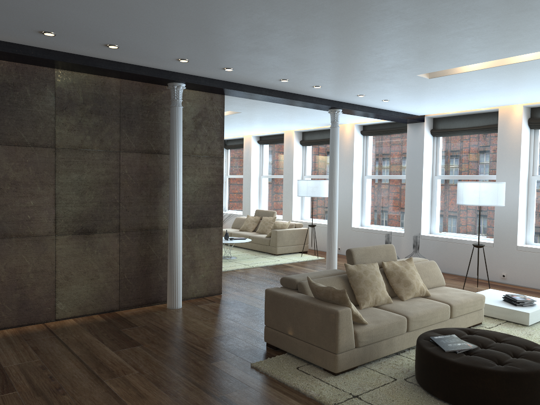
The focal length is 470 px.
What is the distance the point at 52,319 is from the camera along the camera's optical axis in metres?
5.41

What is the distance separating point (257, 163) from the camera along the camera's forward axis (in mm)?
13737

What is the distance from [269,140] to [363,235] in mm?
4338

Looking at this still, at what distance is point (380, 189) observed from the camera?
1042 cm

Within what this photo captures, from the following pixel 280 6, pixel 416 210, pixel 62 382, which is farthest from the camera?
pixel 416 210

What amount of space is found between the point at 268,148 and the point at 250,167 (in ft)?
2.56

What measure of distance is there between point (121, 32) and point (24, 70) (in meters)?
1.57

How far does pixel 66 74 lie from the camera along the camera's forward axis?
17.6ft

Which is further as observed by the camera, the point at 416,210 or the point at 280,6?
the point at 416,210

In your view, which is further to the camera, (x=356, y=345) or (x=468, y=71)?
(x=468, y=71)

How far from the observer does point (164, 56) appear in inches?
199

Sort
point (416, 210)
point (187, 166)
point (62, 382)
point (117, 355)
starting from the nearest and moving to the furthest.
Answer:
1. point (62, 382)
2. point (117, 355)
3. point (187, 166)
4. point (416, 210)

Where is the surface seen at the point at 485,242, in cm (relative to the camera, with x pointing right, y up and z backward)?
(380, -71, -824)

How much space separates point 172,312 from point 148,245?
3.03 ft

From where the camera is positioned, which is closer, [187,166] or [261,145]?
[187,166]

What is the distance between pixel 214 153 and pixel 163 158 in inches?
31.1

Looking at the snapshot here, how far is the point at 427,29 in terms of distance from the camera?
403cm

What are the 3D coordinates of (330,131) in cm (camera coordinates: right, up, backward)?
(102, 119, -785)

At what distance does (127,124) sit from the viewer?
586 centimetres

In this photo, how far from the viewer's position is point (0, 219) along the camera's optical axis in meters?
5.03

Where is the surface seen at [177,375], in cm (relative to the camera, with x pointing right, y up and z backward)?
(-78, -147, -399)

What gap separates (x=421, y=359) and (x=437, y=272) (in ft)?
7.77

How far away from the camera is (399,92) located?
6757 mm
